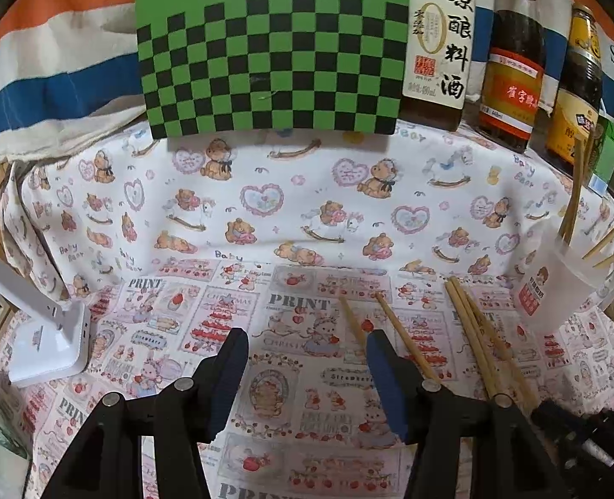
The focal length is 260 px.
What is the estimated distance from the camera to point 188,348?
0.609 feet

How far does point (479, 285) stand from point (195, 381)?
0.954 ft

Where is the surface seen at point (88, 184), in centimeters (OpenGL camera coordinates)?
(-23.4, 7.5, -20.1)

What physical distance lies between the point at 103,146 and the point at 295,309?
24.5 cm

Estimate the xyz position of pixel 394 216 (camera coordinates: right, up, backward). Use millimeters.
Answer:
(78, 30, -223)

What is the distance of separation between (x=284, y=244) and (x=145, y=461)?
0.224m

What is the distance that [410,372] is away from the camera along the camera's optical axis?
0.081m

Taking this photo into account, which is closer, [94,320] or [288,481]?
[288,481]

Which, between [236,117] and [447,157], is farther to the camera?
[447,157]

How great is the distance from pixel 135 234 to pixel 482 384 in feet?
1.176

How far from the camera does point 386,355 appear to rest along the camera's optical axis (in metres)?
0.092

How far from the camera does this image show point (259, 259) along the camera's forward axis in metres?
0.261

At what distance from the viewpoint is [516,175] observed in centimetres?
17.7

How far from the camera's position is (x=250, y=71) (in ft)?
0.425

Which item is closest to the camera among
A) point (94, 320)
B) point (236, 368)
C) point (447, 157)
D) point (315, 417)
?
point (236, 368)

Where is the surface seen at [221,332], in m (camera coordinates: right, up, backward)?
(-0.071, -0.068, -0.201)

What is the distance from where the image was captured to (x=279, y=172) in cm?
19.8

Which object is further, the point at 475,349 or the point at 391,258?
the point at 391,258

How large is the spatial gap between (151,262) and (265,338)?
16.2 centimetres

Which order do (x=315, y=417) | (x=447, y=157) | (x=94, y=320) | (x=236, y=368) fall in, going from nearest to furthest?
(x=236, y=368) < (x=315, y=417) < (x=447, y=157) < (x=94, y=320)

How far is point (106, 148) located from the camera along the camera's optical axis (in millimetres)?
181

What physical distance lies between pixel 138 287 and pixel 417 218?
0.978 ft

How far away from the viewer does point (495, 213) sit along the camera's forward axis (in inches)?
8.16
